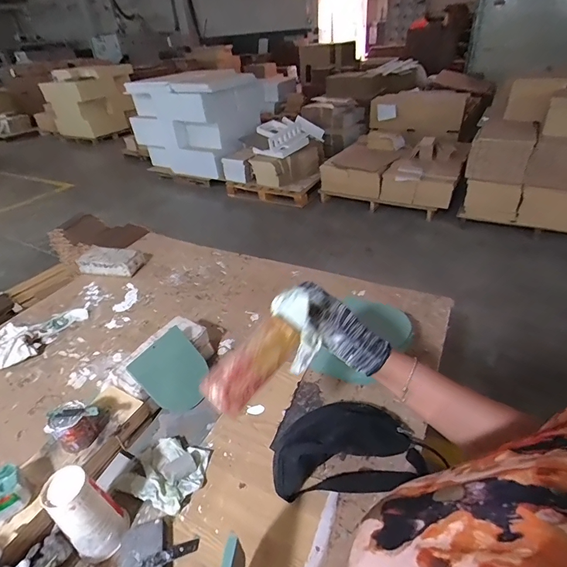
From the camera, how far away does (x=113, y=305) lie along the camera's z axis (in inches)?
46.66

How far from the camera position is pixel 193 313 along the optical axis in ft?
3.64

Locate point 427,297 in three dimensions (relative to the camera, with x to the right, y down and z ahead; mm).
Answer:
(444, 42, 1076)

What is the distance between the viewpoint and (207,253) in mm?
1466

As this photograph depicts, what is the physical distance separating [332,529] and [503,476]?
46.9cm

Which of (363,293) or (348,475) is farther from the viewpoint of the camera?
(363,293)

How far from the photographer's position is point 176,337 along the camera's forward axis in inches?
33.59

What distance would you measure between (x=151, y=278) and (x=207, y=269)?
0.674 feet

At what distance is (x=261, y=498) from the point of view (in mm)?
640

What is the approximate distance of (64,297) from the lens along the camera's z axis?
4.173ft

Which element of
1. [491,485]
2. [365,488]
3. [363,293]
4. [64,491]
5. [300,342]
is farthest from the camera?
[363,293]

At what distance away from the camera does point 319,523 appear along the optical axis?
59.6 centimetres

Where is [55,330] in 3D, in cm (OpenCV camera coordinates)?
(-70.3, 14.6, 108.2)

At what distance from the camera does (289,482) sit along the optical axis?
0.61m

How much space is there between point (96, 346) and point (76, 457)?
0.42 m

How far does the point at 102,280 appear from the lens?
1.36m

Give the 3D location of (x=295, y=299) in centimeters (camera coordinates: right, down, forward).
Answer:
(1.5, 2.0, 42.5)

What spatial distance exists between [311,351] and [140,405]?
1.686ft

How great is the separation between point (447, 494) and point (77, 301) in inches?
50.49

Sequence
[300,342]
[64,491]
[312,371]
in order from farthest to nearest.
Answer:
[312,371], [64,491], [300,342]

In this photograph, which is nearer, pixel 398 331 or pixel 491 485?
pixel 491 485

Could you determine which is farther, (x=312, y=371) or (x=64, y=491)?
(x=312, y=371)

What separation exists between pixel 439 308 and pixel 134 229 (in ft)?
5.95
